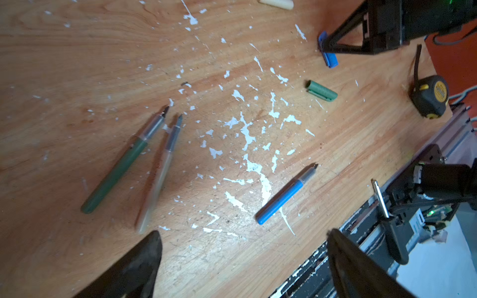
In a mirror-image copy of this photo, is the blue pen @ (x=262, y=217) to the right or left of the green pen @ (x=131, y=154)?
left
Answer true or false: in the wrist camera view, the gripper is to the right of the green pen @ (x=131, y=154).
true
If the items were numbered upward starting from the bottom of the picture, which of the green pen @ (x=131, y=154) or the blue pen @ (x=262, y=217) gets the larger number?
the green pen
